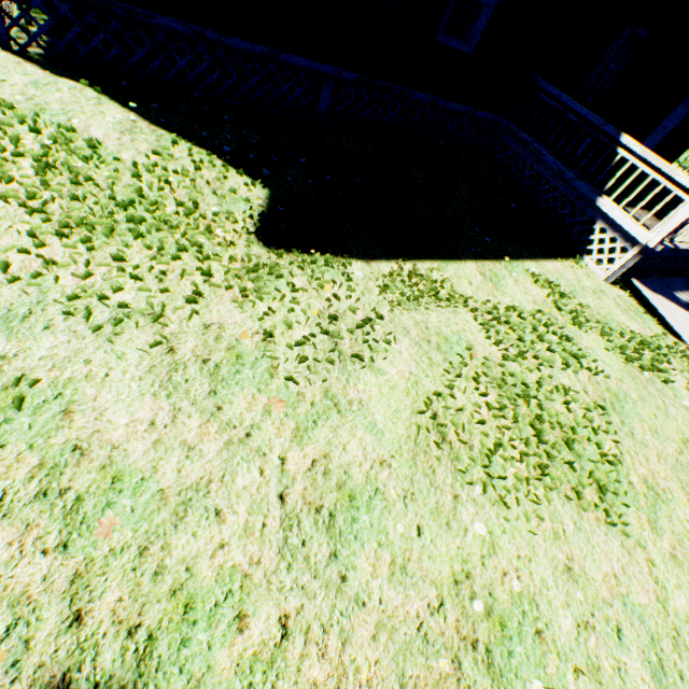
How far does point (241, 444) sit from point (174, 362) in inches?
35.4

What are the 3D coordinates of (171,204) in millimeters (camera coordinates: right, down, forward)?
(-1995, -1622, 3979)

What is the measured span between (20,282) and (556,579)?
16.5 feet

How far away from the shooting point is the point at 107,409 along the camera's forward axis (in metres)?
2.47

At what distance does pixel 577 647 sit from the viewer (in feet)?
8.48

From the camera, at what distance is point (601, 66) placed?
49.7 ft

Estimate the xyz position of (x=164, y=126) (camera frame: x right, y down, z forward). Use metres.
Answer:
(-2.67, -3.22, 5.09)

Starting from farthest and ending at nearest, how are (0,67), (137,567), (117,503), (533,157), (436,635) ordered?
(533,157) → (0,67) → (436,635) → (117,503) → (137,567)

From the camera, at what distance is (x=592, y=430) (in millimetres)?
3949

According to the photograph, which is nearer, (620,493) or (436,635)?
(436,635)

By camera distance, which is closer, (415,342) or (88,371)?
(88,371)

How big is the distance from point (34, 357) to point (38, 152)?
2603 millimetres

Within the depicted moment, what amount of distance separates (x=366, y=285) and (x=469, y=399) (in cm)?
194

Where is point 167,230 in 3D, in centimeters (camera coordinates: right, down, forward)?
(-190, -122, 370)

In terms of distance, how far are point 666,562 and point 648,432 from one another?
1606mm

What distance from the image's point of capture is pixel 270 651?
6.63 ft

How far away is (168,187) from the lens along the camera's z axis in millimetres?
4125

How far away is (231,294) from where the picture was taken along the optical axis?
11.4ft

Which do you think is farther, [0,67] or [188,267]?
[0,67]

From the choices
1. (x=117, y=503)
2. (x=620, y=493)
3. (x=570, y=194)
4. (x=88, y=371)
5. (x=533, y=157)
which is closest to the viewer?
(x=117, y=503)

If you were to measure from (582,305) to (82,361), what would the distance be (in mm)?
7435

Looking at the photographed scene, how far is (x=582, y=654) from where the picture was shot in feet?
8.44

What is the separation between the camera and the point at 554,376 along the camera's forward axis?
4.38 meters
